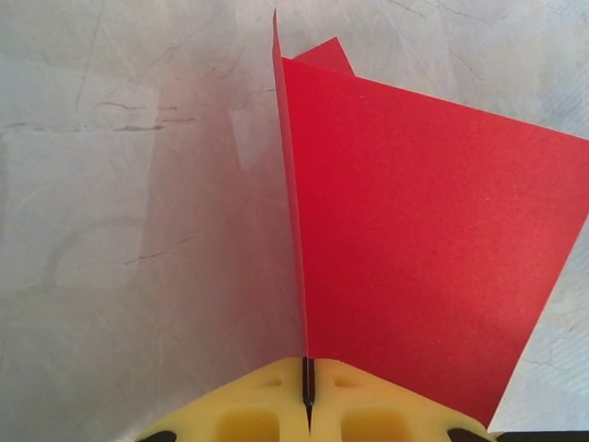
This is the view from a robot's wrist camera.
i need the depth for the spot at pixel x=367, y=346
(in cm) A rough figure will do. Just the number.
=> 12
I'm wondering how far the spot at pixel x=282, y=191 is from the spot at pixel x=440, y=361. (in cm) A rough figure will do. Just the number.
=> 6
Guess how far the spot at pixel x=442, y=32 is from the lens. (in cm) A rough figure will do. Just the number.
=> 16
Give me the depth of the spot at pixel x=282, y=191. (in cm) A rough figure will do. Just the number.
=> 12
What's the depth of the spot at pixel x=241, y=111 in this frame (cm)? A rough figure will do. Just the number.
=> 11
